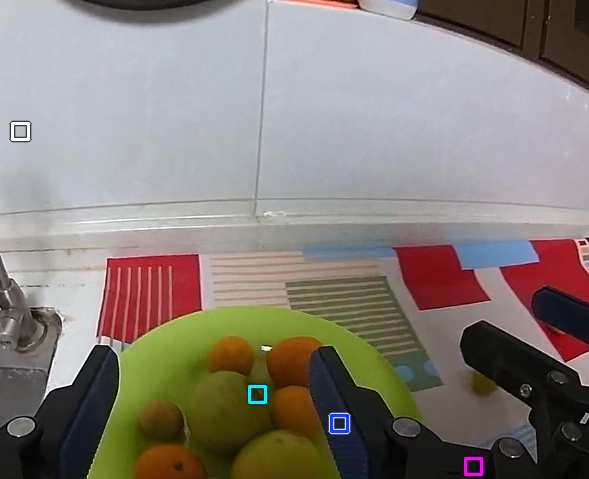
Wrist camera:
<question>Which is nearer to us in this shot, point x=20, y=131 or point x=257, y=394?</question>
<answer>point x=257, y=394</answer>
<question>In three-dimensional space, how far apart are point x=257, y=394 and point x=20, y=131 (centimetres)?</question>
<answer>29.2</answer>
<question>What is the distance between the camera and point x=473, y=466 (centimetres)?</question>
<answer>7.0</answer>
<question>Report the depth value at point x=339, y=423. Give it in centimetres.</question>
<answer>9.0</answer>
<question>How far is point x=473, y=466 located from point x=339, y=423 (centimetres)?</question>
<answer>3.7</answer>
